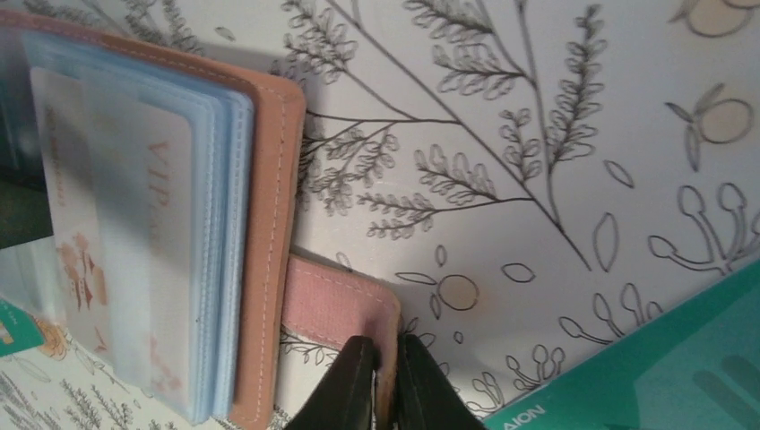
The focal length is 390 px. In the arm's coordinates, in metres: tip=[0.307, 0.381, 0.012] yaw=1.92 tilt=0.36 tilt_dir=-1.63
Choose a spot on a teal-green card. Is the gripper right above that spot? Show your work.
Teal-green card: pixel (674, 380)
Where the gripper would land: (389, 355)
Offset right in the image ≈ 0.059 m
Offset up in the image ≈ 0.007 m (measured in the arm's xy plane; from this camera angle, the point appears below the landing spot)
Image right, in the arm's axes = (cos(yaw), sin(yaw)) = (cos(1.92), sin(1.92)) = (-0.342, 0.940)
Image up, in the arm's axes = (-sin(yaw), cos(yaw)) = (-0.940, -0.342)
Move = offset right × image right + offset up × image up = 0.059 × (-0.342, 0.940) + 0.007 × (-0.940, -0.342) = (-0.027, 0.053) m
Target = tip + move = (0.307, 0.381) + (-0.027, 0.053) = (0.280, 0.434) m
Distance to move = √((-0.027)² + 0.053²) = 0.059 m
Lined up (within 0.02 m)? 0.059 ≥ 0.02, so no
